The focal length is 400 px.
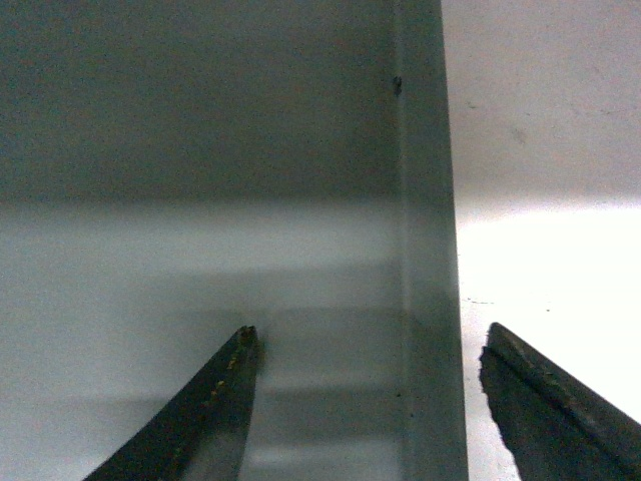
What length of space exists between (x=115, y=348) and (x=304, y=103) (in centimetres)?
8.3

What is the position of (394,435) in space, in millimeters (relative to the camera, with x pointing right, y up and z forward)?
(17, -48, 101)

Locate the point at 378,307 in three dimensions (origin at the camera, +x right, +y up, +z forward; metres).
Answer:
(0.013, -0.015, 0.103)

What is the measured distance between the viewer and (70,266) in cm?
10.7

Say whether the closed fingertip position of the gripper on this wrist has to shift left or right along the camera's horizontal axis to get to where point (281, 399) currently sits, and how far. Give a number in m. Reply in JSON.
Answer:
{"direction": "left", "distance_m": 0.020}

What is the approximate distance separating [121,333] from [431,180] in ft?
0.299

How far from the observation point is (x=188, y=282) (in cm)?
10.6

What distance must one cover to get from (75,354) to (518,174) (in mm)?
127

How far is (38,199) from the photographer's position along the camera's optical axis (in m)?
0.110

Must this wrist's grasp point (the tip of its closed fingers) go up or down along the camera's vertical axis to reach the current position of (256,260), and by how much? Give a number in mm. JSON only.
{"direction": "up", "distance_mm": 20}

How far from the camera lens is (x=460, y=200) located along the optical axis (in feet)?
0.355

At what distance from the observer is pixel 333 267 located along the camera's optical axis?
0.346ft

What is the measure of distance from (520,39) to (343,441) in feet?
0.405

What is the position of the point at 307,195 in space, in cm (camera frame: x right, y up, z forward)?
(-0.5, 1.4, 10.9)

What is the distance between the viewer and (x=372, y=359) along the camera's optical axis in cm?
10.1

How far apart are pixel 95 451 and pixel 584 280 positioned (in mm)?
133

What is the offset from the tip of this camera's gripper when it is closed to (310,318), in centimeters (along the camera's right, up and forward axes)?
(-1.3, 0.5, 0.1)

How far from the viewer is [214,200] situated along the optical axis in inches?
4.30

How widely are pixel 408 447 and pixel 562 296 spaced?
0.185 feet

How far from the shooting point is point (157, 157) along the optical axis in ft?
0.365

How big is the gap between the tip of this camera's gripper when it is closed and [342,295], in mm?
12

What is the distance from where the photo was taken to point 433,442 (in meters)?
0.102
